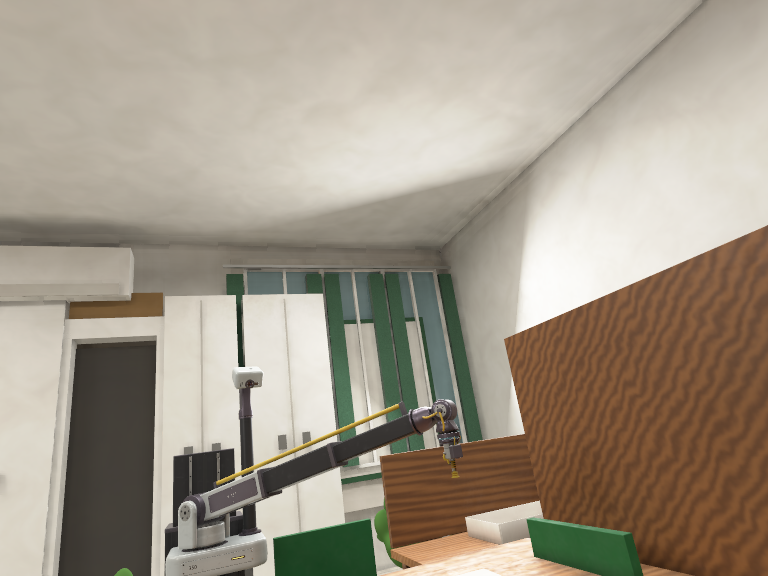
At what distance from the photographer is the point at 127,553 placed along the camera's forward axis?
137.17 inches

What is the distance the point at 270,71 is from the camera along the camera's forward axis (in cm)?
273.9

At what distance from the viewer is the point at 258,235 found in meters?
4.727

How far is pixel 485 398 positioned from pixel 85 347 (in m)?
3.865

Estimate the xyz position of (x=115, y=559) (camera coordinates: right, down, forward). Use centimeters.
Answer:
(-202.2, 204.5, 344.8)

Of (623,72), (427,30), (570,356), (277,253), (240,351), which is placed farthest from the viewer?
(277,253)

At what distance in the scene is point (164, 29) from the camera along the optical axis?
7.829ft

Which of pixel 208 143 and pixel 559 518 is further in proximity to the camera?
pixel 208 143

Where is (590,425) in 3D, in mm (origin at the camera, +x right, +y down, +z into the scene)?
(639, 426, 1417)

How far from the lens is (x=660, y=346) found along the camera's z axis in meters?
1.195

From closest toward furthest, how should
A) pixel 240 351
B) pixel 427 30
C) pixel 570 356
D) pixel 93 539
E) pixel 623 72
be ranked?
pixel 570 356
pixel 427 30
pixel 623 72
pixel 93 539
pixel 240 351

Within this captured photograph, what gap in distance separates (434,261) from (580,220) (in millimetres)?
2296

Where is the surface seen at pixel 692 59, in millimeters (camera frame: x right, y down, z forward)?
(1850, -1370, 2745)

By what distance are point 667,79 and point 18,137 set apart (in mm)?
4179

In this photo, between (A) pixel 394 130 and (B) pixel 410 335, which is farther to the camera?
(B) pixel 410 335

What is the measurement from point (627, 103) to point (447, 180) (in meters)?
1.537

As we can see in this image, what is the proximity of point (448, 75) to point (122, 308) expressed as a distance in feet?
10.644

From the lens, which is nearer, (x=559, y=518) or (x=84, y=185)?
(x=559, y=518)

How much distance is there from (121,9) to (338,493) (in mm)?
3714

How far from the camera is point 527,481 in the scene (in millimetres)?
2970

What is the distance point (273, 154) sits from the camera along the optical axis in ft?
11.466

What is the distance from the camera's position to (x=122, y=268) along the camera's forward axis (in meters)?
3.928

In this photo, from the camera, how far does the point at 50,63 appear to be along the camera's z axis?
8.157 ft
